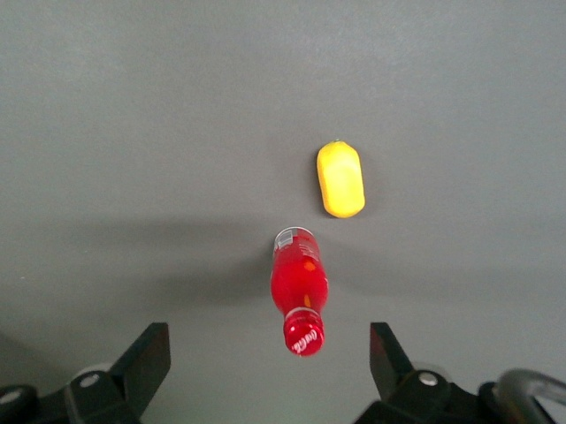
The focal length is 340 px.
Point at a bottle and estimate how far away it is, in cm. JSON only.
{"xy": [299, 283], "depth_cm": 28.0}
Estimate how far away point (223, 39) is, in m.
0.350
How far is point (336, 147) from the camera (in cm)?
34.6
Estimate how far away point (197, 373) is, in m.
0.447
